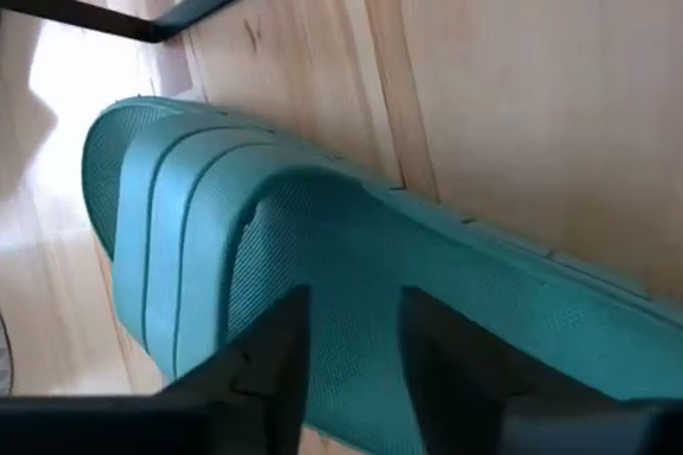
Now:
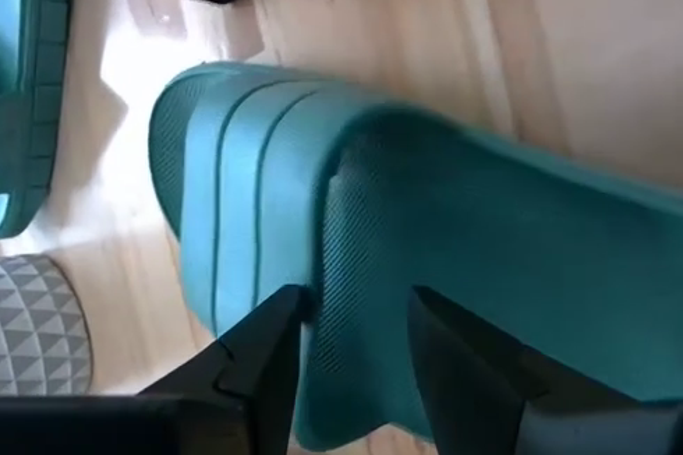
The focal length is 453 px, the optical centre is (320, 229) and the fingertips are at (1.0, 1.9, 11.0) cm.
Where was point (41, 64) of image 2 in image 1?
out of view
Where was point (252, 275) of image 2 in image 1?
[177, 296]
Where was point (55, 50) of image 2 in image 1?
out of view
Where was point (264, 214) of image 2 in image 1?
[187, 248]
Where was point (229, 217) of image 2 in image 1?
[158, 246]
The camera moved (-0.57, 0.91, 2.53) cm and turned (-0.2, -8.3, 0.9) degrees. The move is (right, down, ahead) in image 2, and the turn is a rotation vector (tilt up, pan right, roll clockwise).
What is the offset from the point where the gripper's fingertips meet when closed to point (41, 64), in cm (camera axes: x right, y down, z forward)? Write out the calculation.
In image 1: out of view, so can't triangulate
Estimated depth: about 27.1 cm
Right of the camera: about -17.0 cm
Down from the camera: about -10.0 cm
From the fingertips = (right, down, depth) - fingertips = (-17.0, -10.0, 27.1) - (1.0, 1.9, 11.0) = (-18.0, -11.9, 16.1) cm
Between the fingers? no
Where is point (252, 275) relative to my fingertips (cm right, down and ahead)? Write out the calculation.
In image 1: (177, 296)
Lens distortion: small
Corrected for the turn = (177, 296) rotated by (0.2, 8.3, -0.9) degrees = (248, 294)
Disparity in y = 294 - 275 = 19 px
Pixels from centre = 294 - 229 = 65 px
Depth = (focal length * move down - pixels from centre * move ahead) / disparity = (453 * 0.91 - 65 * 2.53) / 19 = (412.23 - 164.45) / 19 = 247.78 / 19 = 13.0 cm
Right of the camera = (x - centre x) * depth / focal length = (252 - 320) * 13.0 / 453 = -2.0 cm
Down from the camera = (y - centre y) * depth / focal length = (275 - 229) * 13.0 / 453 = 1.3 cm
From the fingertips = (right, down, depth) - fingertips = (-2.0, 1.3, 13.0) - (1.0, 1.9, 11.0) = (-3.0, -0.6, 2.0) cm
Between the fingers? no
